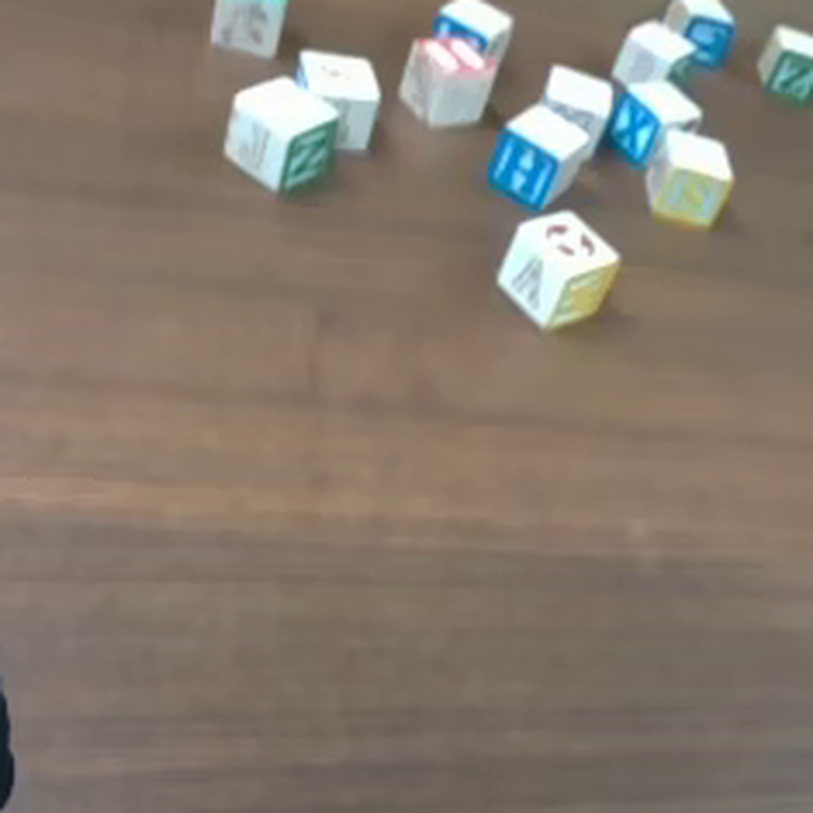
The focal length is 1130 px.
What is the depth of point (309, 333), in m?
0.387
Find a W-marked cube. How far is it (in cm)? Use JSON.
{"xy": [693, 181], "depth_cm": 51.2}
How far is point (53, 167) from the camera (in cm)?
40.9
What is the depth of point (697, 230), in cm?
52.3
